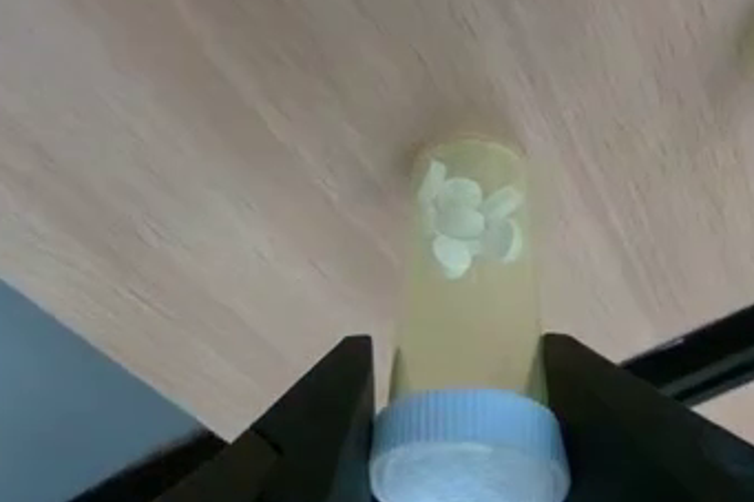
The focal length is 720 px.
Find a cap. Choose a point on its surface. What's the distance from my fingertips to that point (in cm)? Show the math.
Where the fingertips would meet: pixel (474, 373), depth ≈ 10.9 cm
Cap: pixel (469, 476), depth ≈ 8.6 cm
Forward = object depth − fingertip depth = 8.6 − 10.9 = -2.3 cm
Right of the fingertips ≈ -0.3 cm
Down from the fingertips ≈ 0.8 cm
Distance = √(forward² + right² + down²) = √((-2.3)² + (-0.3)² + 0.8²) = 2.5 cm
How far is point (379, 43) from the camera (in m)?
0.12
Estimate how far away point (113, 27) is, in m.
0.11
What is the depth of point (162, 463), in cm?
25.4
